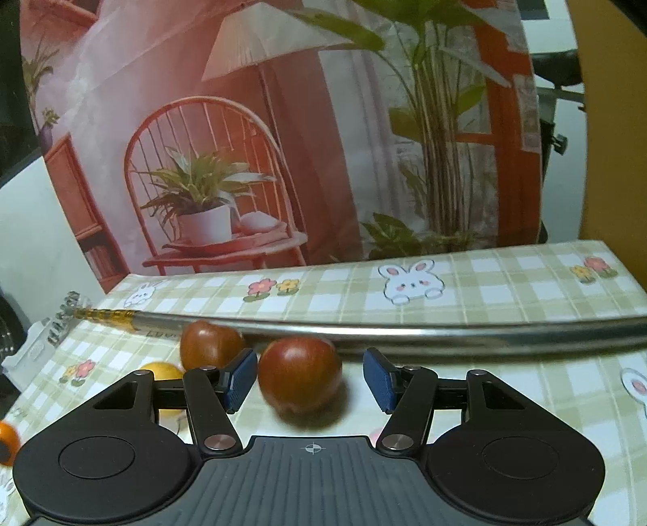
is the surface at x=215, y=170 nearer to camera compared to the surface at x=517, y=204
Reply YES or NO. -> NO
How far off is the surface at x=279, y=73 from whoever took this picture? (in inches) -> 17.4 inches
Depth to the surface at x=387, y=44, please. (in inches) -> 14.8 inches
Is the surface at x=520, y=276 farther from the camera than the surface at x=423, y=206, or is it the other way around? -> the surface at x=423, y=206
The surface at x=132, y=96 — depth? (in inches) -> 19.2 inches
